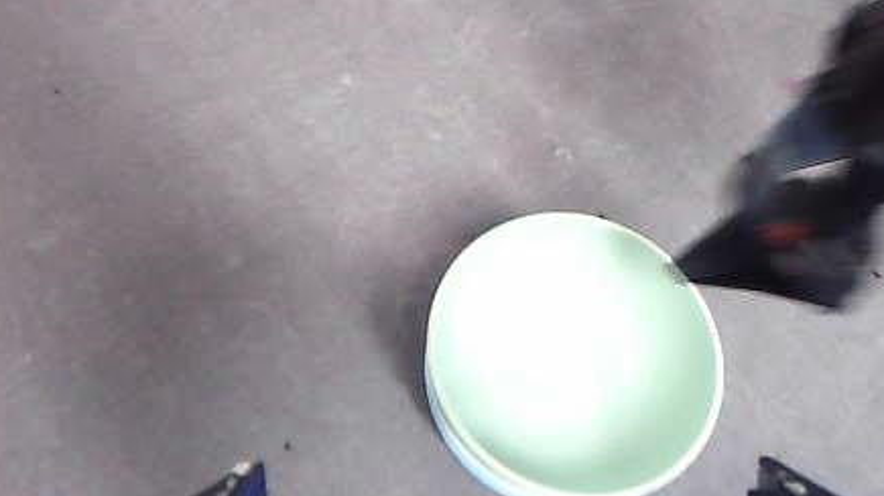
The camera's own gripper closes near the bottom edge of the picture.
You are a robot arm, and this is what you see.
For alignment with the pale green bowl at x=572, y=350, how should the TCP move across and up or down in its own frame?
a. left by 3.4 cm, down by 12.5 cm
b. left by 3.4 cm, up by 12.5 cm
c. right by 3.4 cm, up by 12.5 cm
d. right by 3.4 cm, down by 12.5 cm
d
